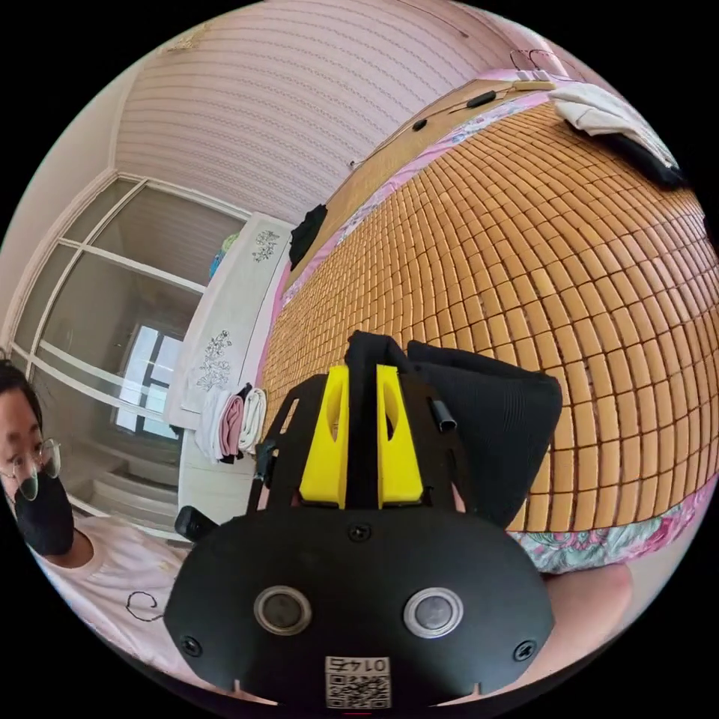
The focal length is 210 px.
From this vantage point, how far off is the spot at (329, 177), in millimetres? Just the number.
1222
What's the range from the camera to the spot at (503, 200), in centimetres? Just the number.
23
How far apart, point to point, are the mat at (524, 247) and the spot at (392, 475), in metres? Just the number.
0.31
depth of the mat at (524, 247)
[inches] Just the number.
8
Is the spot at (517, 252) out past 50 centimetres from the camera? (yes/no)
No
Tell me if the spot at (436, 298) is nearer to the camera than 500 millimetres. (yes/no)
Yes
